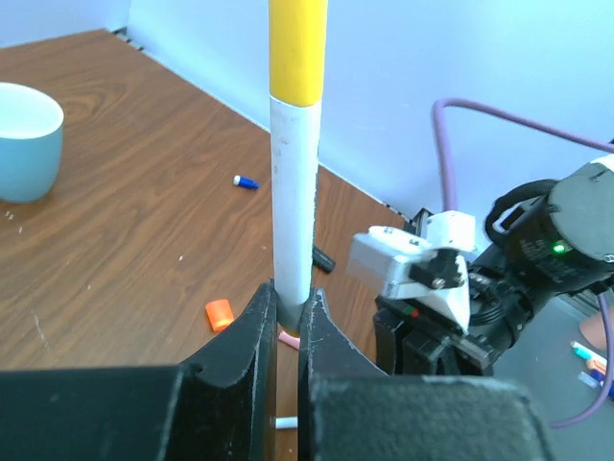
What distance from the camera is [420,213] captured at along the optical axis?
31.70 inches

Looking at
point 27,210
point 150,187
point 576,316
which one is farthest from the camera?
point 576,316

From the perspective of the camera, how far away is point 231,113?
72.6 centimetres

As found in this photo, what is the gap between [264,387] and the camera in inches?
3.69

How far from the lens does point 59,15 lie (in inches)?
24.44

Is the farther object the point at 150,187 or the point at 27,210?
the point at 150,187

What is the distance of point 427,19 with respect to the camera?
60.5 cm

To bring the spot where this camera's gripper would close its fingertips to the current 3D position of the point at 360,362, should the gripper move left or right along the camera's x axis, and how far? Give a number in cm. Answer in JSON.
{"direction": "right", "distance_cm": 1.9}

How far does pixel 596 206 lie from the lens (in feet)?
0.660

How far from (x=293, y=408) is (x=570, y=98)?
63.8 centimetres

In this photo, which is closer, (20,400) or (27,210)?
(20,400)

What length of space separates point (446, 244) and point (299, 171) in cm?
11.0

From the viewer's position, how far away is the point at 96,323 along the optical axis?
1.208 feet

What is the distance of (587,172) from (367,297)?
1.263 ft

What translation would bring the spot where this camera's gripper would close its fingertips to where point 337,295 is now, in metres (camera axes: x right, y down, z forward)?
(0.043, 0.064, 0.392)

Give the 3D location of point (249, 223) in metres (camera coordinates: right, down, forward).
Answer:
(-0.094, -0.015, 0.555)

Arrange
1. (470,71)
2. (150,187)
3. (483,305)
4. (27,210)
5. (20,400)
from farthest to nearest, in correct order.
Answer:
(470,71) → (150,187) → (27,210) → (483,305) → (20,400)

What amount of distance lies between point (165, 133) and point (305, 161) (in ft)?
1.883

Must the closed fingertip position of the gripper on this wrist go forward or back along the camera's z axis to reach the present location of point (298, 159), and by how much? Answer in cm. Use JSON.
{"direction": "back", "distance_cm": 5.2}

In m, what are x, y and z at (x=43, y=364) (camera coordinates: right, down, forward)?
(-0.238, 0.115, 0.326)

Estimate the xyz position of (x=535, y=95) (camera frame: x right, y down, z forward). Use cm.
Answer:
(37.2, -23.0, 61.9)

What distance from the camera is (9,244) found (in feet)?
1.241

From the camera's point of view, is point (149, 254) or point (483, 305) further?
point (149, 254)

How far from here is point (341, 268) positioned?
581 millimetres

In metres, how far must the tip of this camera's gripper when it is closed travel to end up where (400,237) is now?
0.083

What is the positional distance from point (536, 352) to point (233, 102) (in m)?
0.765
